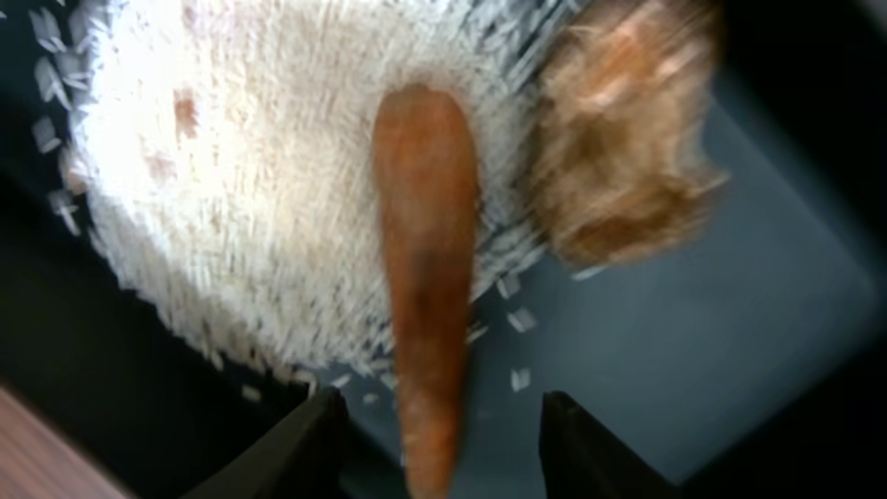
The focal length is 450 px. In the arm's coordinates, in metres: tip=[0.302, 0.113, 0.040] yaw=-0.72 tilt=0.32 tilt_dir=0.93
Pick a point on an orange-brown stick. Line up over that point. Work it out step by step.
Orange-brown stick: pixel (423, 144)
Spot straight below the gripper: (444, 363)
Offset right in the picture ≈ -0.006 m
Offset up in the picture ≈ 0.056 m
Picture right, in the arm's axes = (cos(yaw), sin(yaw)) = (cos(-0.72), sin(-0.72)) = (0.752, -0.659)
Picture up, in the arm's axes = (-sin(yaw), cos(yaw)) = (0.659, 0.752)
Move = offset right × picture right + offset up × picture up = -0.006 × (0.752, -0.659) + 0.056 × (0.659, 0.752) = (0.032, 0.046) m
Goal = tip + move = (0.302, 0.113) + (0.032, 0.046) = (0.334, 0.159) m
Distance to move = √(0.032² + 0.046²) = 0.056 m
Lined up before the move (within 0.02 m)? 0.056 ≥ 0.02, so no
